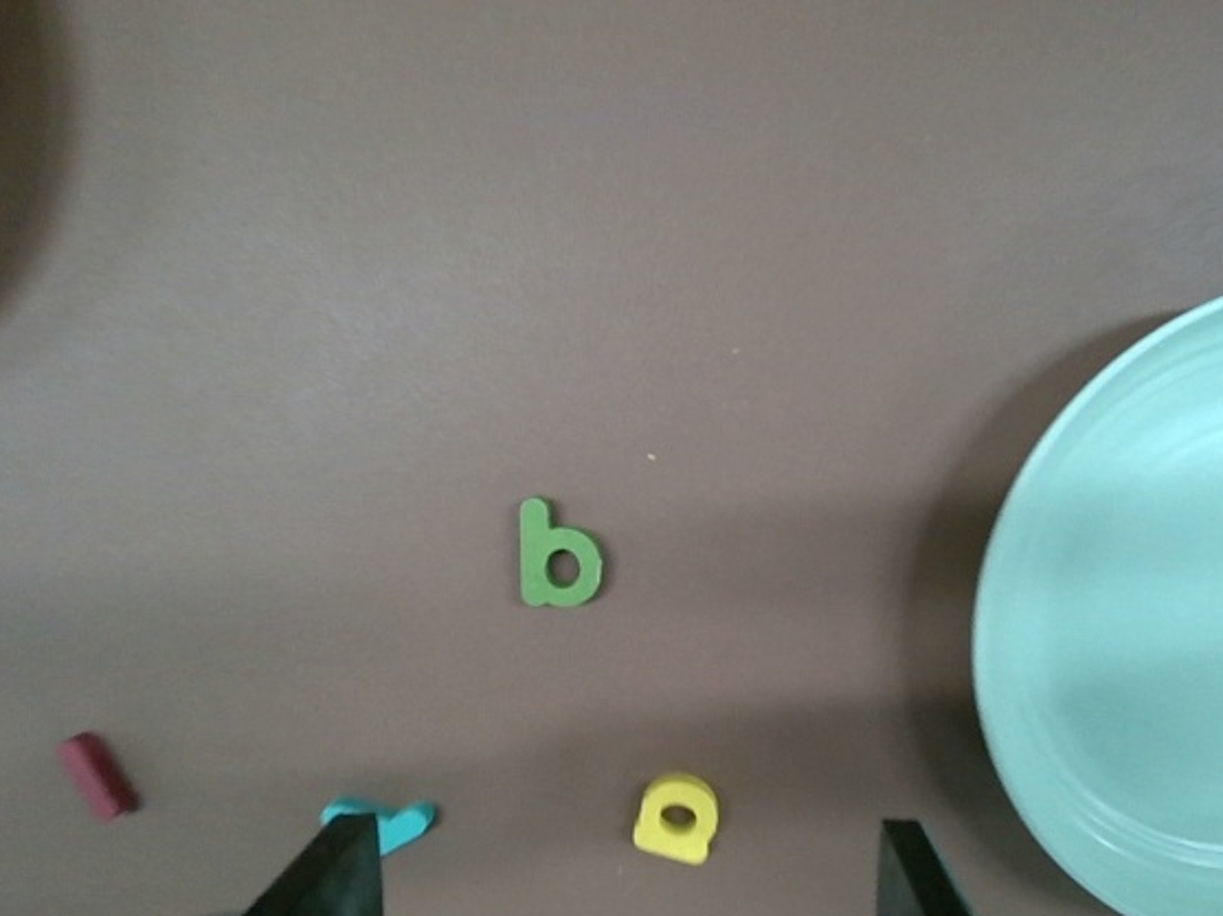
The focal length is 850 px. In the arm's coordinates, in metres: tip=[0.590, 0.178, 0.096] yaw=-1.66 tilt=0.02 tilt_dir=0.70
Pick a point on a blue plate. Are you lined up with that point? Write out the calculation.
Blue plate: at (1182, 609)
Where the gripper would land: (659, 689)
Gap right in the picture ≈ 0.159 m
Gap up in the picture ≈ 0.024 m
Picture right, in the arm's axes = (cos(yaw), sin(yaw)) = (cos(-1.66), sin(-1.66)) = (-0.089, -0.996)
Picture up, in the arm's axes = (-sin(yaw), cos(yaw)) = (0.996, -0.089)
Move = gap right * picture right + gap up * picture up = 0.159 * (-0.089, -0.996) + 0.024 * (0.996, -0.089) = (0.010, -0.161) m
New position = tip + move = (0.590, 0.178) + (0.010, -0.161) = (0.600, 0.017) m
Distance to move = sqrt(0.010^2 + (-0.161)^2) = 0.161 m
Lined up (within 0.02 m)? 0.161 >= 0.02, so no
